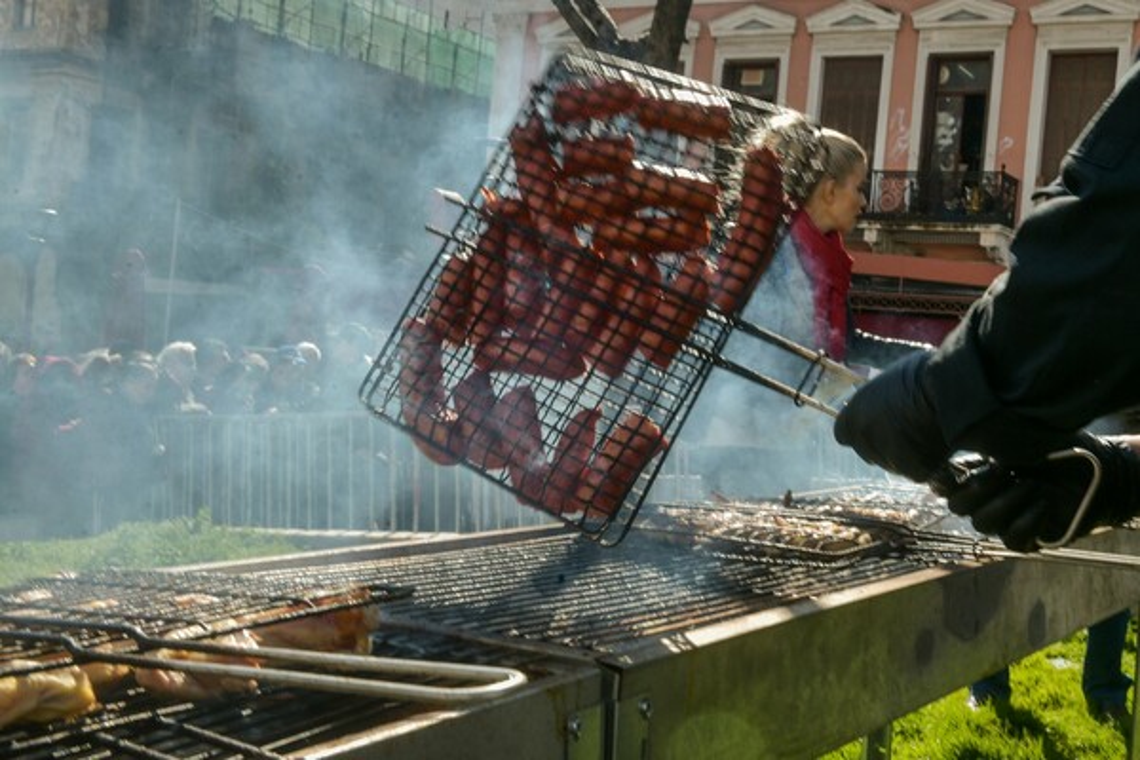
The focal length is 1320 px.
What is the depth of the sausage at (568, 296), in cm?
295.1
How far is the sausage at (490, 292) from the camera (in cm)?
305.7
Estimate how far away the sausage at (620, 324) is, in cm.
293.4
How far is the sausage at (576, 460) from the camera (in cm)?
295.1
